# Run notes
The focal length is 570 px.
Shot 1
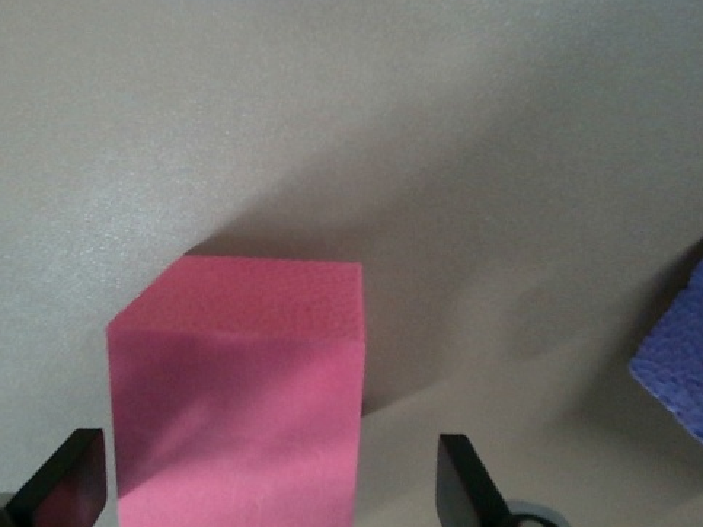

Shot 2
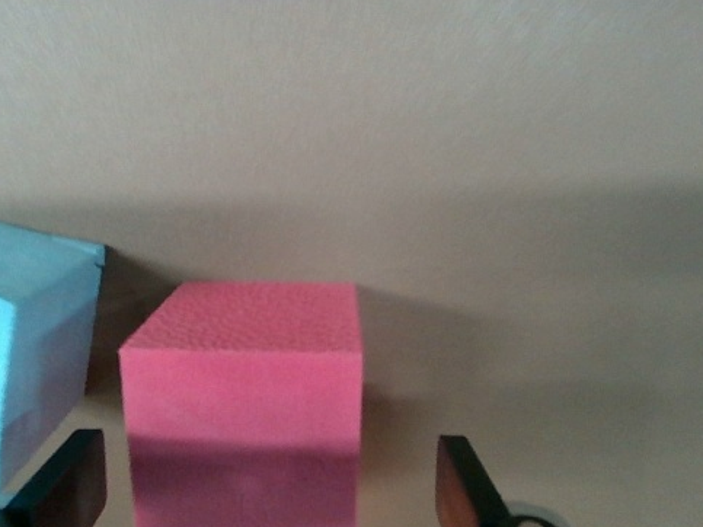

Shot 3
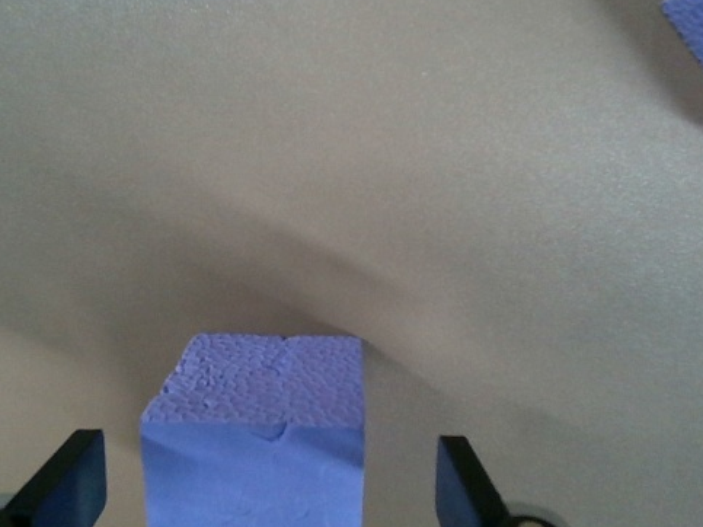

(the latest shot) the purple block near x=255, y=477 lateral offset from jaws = Left: 0.003 m
